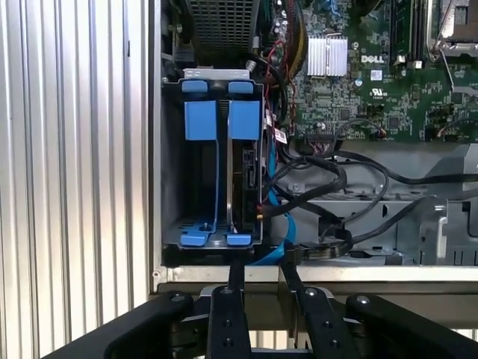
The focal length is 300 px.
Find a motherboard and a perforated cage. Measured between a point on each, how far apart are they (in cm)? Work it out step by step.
Motherboard: pixel (412, 101), depth ≈ 34.3 cm
Perforated cage: pixel (225, 24), depth ≈ 23.9 cm
Gap across the image ≈ 21.7 cm
Depth gap = 34.3 - 23.9 = 10.4 cm
Distance = √(gap across the image² + depth gap²) = √(21.7² + 10.4²) = 24.1 cm
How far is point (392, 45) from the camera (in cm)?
33.3
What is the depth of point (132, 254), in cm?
35.7
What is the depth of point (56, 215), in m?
0.352
